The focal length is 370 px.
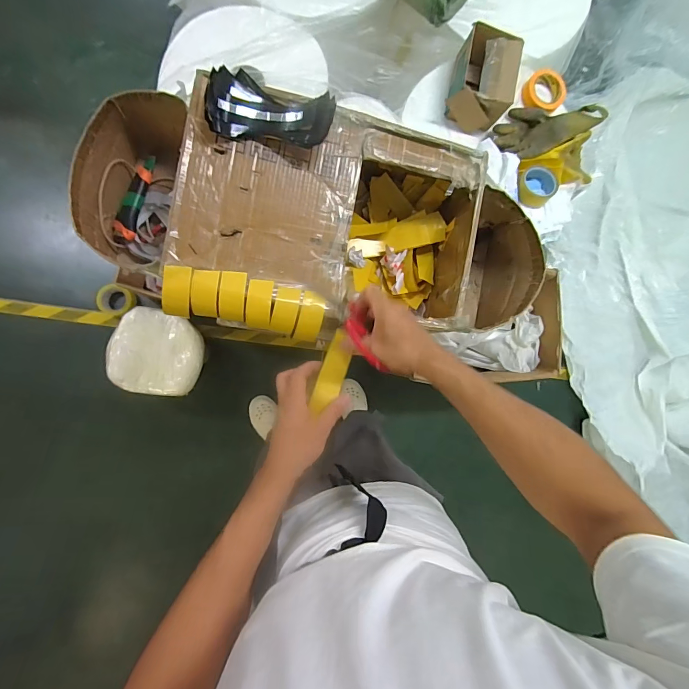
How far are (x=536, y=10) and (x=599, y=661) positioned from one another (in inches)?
55.00

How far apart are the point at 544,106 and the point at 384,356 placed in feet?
3.07

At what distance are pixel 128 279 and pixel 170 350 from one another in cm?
23.8

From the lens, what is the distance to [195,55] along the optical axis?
33.37 inches

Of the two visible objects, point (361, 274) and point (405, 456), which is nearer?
point (361, 274)

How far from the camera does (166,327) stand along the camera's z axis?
114.6cm

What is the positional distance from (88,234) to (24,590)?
1.61 m

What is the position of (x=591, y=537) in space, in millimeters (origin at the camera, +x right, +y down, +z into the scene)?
(249, 194, 373)

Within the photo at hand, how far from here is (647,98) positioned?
157.4 centimetres

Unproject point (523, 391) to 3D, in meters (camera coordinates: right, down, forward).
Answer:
(0.762, 0.199, 1.578)

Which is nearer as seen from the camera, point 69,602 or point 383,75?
point 383,75

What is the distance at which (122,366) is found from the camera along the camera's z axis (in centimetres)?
112.8

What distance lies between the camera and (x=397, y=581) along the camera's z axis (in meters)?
0.31

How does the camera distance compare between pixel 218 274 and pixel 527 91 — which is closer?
pixel 218 274

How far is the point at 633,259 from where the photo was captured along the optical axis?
1553mm

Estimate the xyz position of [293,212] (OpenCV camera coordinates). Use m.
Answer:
(-0.077, -0.201, 0.562)

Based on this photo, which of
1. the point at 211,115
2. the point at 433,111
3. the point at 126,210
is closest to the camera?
the point at 211,115

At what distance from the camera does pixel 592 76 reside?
145.3 cm

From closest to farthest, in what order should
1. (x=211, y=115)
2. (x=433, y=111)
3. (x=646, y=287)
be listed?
(x=211, y=115) → (x=433, y=111) → (x=646, y=287)

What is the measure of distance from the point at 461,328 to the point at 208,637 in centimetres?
50.6

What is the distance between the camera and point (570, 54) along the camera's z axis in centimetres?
108.1

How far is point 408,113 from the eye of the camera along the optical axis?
37.16 inches

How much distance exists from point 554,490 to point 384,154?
510mm
